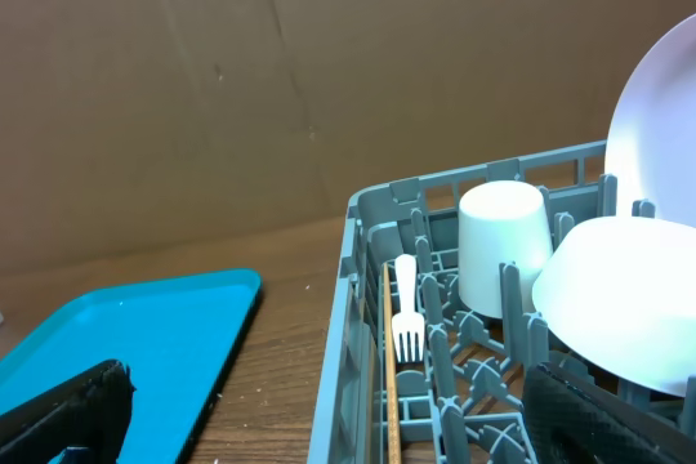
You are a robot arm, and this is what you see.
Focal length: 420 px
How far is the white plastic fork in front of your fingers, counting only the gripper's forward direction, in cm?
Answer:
19.9
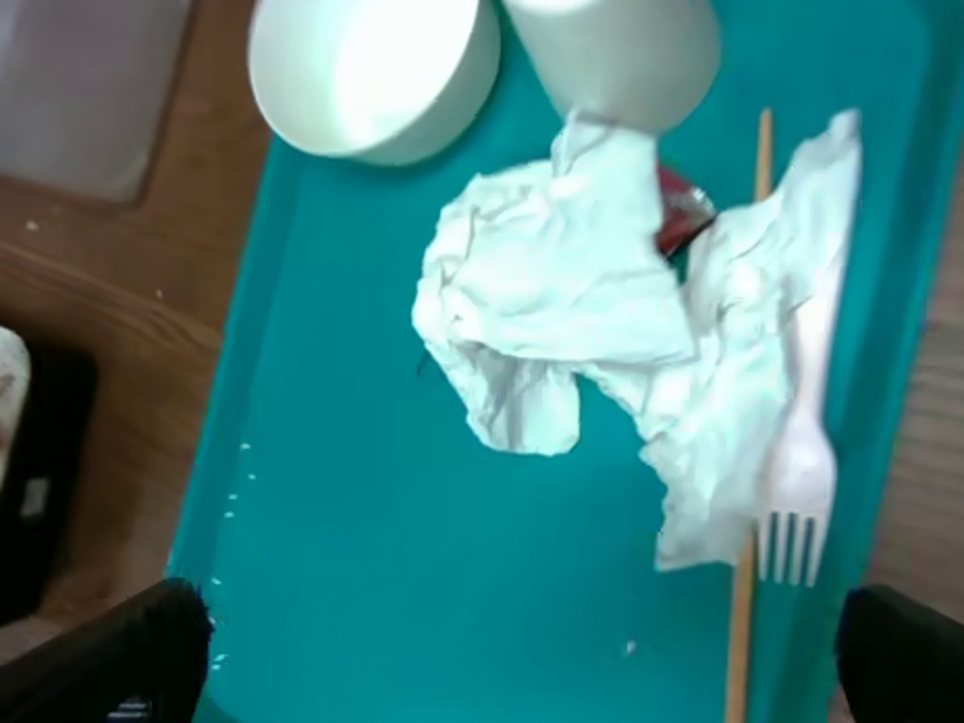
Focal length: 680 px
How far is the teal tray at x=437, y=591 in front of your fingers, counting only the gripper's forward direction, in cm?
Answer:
15.8
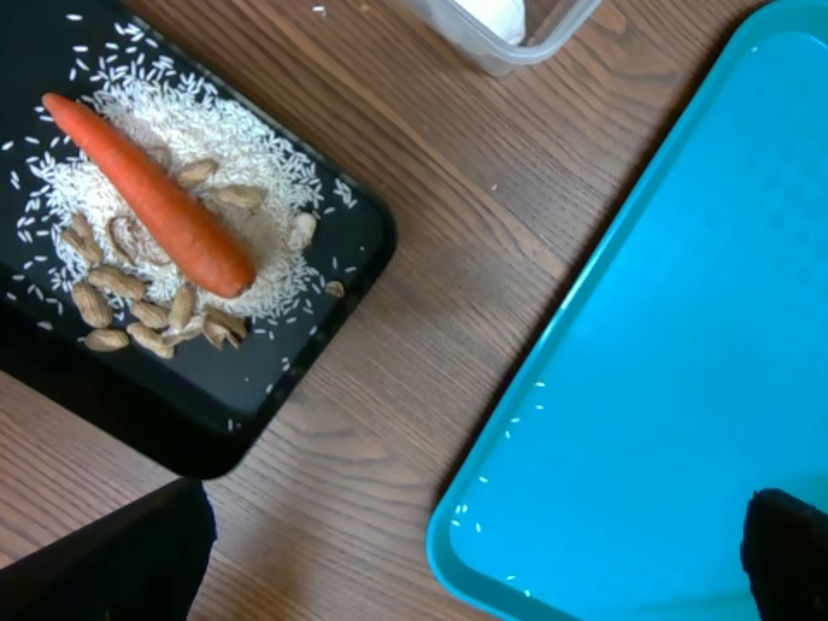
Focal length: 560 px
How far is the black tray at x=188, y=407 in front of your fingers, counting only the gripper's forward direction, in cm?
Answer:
19.9
